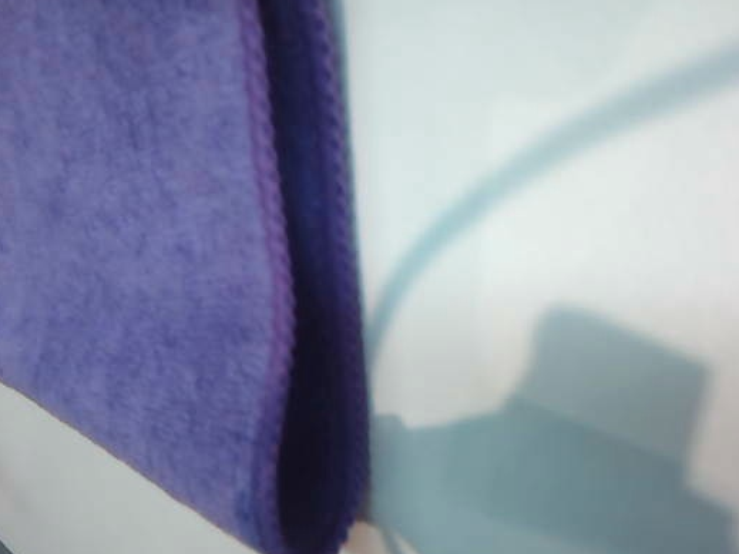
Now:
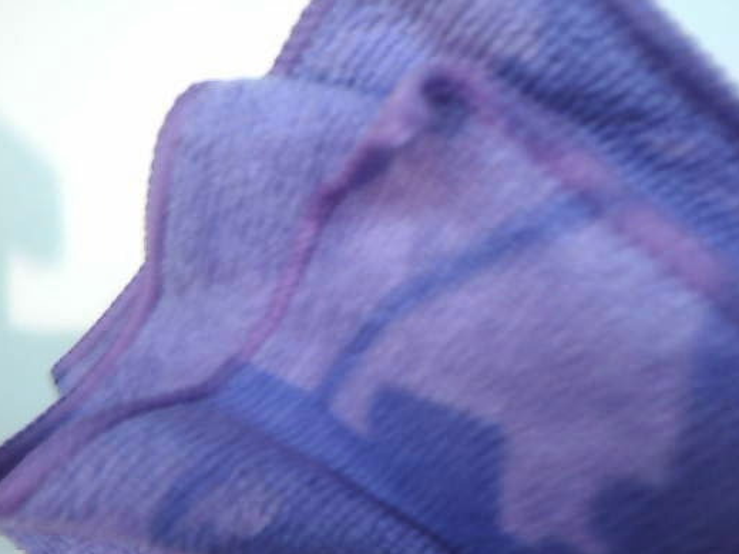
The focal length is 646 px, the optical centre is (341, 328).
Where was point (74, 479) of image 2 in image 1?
out of view
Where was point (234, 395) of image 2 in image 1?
out of view
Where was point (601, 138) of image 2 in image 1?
out of view
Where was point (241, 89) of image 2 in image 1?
out of view
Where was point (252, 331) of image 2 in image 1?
out of view
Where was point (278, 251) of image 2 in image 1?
out of view
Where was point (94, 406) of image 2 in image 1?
out of view
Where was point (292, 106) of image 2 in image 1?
out of view
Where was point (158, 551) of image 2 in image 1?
out of view
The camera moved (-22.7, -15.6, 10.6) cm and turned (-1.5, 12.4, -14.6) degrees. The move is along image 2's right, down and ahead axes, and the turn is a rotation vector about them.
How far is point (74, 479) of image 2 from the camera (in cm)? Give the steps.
Match in image 1: out of view, so can't triangulate
Estimated depth: about 13.0 cm
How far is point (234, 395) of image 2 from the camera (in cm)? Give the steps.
Match in image 1: out of view, so can't triangulate
Estimated depth: about 13.2 cm
